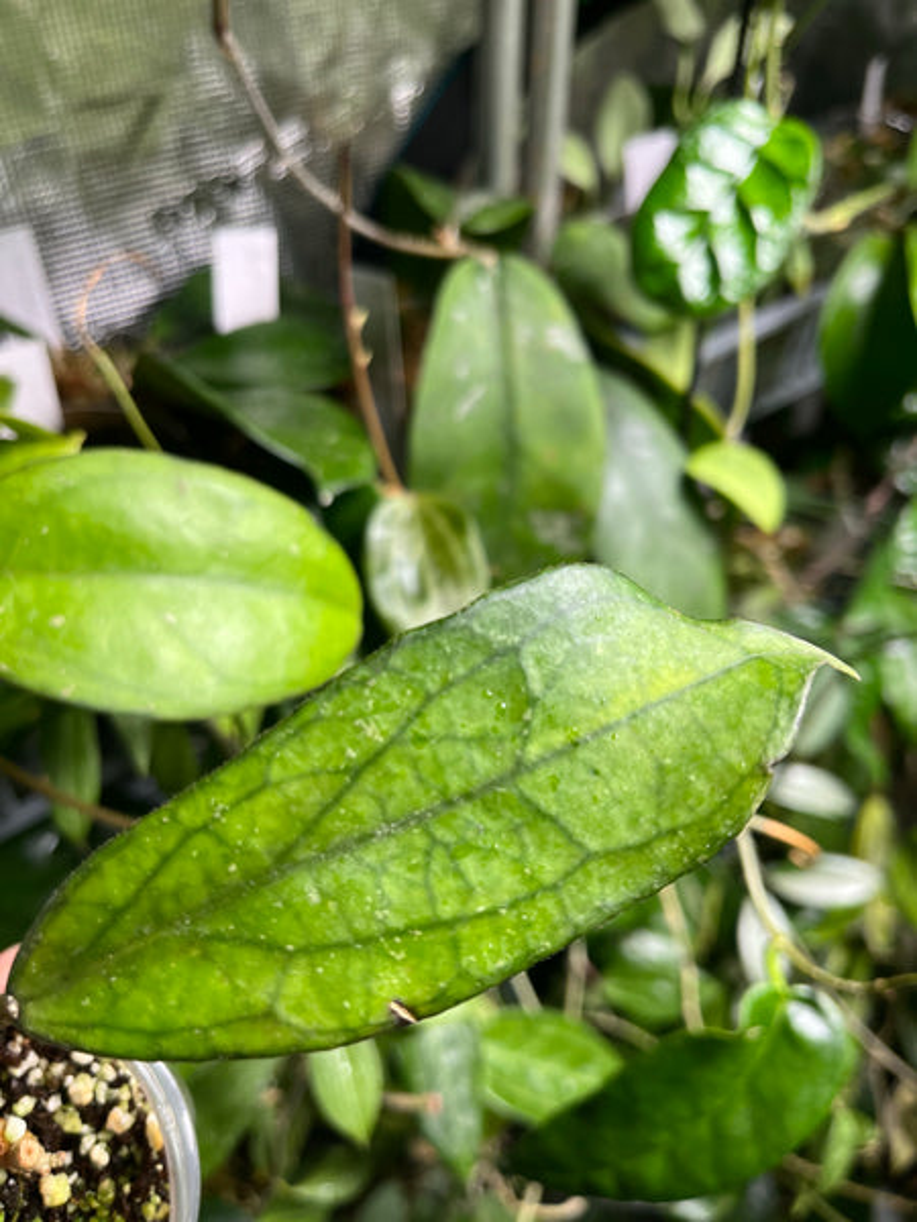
> What distance separates the large green leaf near (422,823) from the plant stem near (355,341)?
The large green leaf near (422,823) and the plant stem near (355,341) sit about 0.188 metres from each other.
> How far back from the lens is the white plant tag near (245,275)?
The distance from the camera to the white plant tag near (245,275) is 0.405 metres.
> Okay, the plant stem near (355,341) versus the large green leaf near (422,823): which one's closer to the camera?
Of the plant stem near (355,341) and the large green leaf near (422,823), nearest the camera position is the large green leaf.
